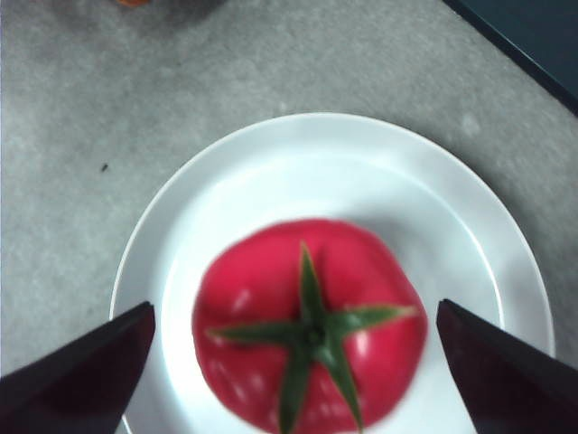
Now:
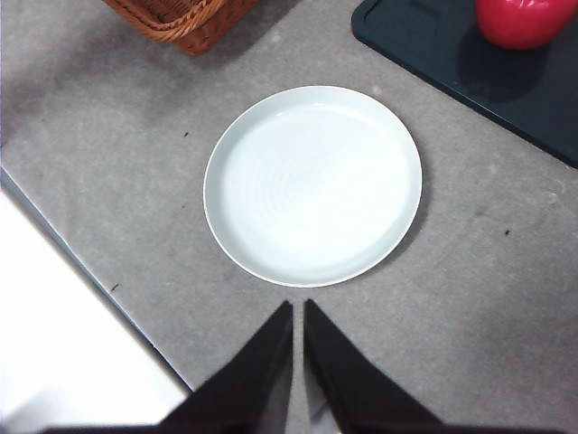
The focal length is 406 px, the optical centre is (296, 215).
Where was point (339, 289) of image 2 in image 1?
out of view
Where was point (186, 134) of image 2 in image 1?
[104, 167]
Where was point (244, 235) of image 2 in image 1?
[183, 397]
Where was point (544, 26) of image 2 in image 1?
out of view
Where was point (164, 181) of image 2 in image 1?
[63, 255]
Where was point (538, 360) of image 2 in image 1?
out of view
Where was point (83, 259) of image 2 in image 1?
out of view
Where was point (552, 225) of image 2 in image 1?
out of view
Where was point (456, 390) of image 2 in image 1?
out of view
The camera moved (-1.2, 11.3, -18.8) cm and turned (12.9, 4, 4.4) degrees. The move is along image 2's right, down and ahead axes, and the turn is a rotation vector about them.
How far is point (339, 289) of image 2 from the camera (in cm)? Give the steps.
In image 1: out of view, so can't triangulate
Estimated depth ≈ 32.6 cm
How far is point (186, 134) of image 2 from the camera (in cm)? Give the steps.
In image 1: (104, 167)
Lens distortion: small
Corrected for the turn = (104, 167) rotated by (-12.9, -4, -4.4) degrees = (68, 275)
Shift in y = 275 - 134 = 141 px
Pixels from centre = 275 - 215 = 60 px
Depth = (focal length × move down - pixels from centre × move ahead) / shift = (406 × 11.3 - 60 × (-18.8)) / 141 = (4587.8 - (-1128)) / 141 = 5715.8 / 141 = 40.5 cm
